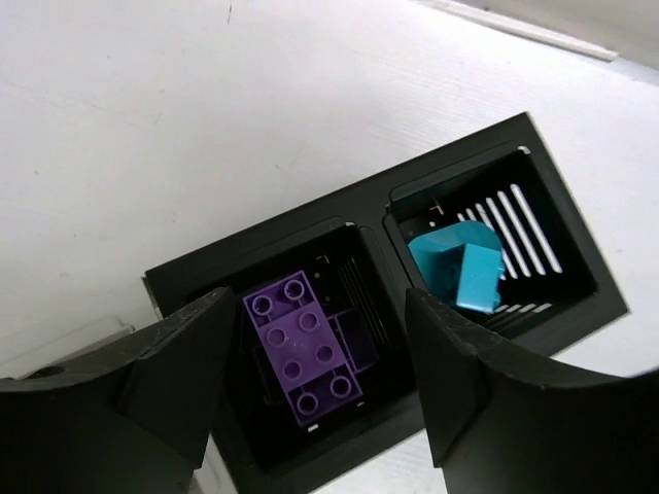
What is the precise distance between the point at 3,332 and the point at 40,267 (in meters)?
0.048

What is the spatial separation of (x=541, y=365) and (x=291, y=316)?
5.79 inches

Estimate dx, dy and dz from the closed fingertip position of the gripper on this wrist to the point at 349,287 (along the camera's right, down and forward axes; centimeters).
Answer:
(1.6, 0.4, 9.0)

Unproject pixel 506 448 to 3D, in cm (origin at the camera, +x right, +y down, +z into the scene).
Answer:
(2.8, 3.2, 6.5)

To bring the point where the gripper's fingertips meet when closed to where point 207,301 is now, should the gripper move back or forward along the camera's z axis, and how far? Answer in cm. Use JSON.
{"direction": "back", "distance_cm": 2.0}

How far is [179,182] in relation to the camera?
0.296 meters

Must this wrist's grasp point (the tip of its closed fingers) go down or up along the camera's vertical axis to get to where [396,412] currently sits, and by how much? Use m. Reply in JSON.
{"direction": "down", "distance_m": 0.049}

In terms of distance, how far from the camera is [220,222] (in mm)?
295

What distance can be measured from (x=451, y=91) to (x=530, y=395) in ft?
1.077

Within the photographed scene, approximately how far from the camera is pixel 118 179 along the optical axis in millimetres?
291

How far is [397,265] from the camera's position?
0.566ft

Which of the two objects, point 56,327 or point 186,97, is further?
point 186,97

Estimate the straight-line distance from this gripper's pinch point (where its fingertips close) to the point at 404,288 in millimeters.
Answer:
42

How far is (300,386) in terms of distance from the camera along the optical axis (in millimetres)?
202

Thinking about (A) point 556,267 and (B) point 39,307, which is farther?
(B) point 39,307

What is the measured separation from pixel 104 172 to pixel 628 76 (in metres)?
0.454

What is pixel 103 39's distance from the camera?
30.4cm

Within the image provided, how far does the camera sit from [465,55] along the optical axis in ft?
1.124

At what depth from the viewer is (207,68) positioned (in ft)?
1.022

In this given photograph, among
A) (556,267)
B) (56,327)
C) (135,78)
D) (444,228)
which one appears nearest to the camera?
(556,267)

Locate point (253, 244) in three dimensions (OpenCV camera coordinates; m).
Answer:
(-0.032, -0.003, 0.166)

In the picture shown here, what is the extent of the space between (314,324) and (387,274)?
0.056 meters

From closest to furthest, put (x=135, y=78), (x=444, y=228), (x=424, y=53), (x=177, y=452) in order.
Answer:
(x=177, y=452) < (x=444, y=228) < (x=135, y=78) < (x=424, y=53)

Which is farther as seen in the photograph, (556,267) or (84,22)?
(84,22)

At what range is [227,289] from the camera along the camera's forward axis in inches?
5.76

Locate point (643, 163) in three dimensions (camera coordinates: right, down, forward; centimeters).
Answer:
(27.2, -7.9, 34.9)

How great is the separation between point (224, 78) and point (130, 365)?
285 millimetres
